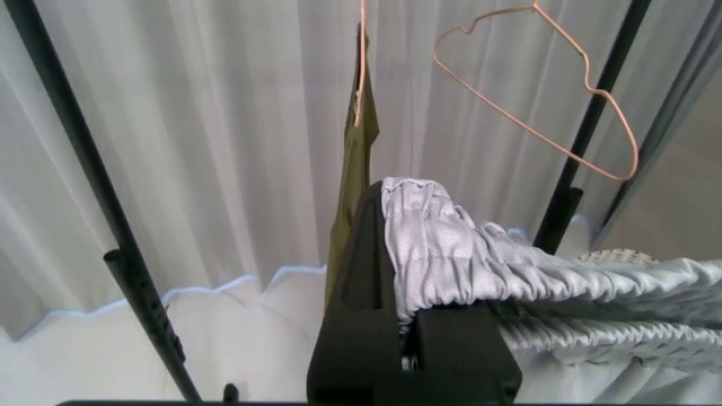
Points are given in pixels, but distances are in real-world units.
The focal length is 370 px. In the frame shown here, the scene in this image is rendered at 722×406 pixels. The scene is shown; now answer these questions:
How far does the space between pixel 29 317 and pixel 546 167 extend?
1.951 m

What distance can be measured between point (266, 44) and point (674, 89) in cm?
152.3

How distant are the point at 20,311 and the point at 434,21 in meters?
1.595

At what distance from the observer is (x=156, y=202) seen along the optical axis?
45.49 inches

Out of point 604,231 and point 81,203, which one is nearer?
point 81,203

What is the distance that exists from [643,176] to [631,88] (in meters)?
0.342

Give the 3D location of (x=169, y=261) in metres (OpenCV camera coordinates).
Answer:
(-0.681, 0.197, 1.300)

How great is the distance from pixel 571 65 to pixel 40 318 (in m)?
2.014

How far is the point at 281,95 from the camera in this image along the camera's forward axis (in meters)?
1.053

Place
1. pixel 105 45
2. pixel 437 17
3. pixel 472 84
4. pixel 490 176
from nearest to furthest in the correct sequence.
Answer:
pixel 105 45 < pixel 437 17 < pixel 472 84 < pixel 490 176

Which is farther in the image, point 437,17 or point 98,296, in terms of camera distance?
point 98,296

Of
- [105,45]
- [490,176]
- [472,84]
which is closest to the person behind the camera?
[105,45]

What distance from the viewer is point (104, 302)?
1302 millimetres

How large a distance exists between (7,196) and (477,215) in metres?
1.579

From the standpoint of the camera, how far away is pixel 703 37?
4.183 feet

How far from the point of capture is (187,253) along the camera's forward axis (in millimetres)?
1293

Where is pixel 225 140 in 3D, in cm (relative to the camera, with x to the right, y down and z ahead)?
(-39.8, -19.2, 107.2)

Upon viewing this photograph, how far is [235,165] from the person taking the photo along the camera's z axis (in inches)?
44.09

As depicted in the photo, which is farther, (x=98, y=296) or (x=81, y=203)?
(x=98, y=296)

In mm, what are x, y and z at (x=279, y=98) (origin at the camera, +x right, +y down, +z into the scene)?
(-235, -309, 1056)

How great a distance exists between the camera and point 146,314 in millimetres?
552

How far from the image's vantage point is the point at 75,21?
0.842 metres

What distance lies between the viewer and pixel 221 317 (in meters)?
1.300
